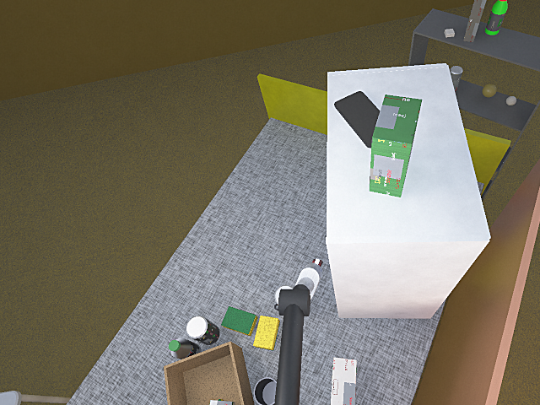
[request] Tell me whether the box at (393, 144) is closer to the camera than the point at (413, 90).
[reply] yes
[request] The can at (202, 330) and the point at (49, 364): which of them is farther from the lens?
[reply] point at (49, 364)
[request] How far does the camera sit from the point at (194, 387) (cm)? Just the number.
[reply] 112.3
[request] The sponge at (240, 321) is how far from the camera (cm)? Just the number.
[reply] 116.5
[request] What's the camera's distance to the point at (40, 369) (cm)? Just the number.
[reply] 225.6
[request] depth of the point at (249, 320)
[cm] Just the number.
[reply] 116.0
